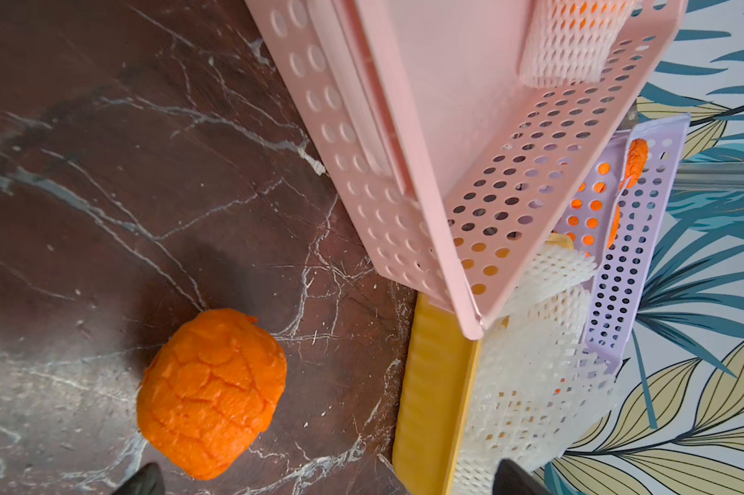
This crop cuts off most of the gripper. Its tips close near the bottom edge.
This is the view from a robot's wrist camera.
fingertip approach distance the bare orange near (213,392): 3.2cm
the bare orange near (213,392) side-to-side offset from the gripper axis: left by 4.2cm
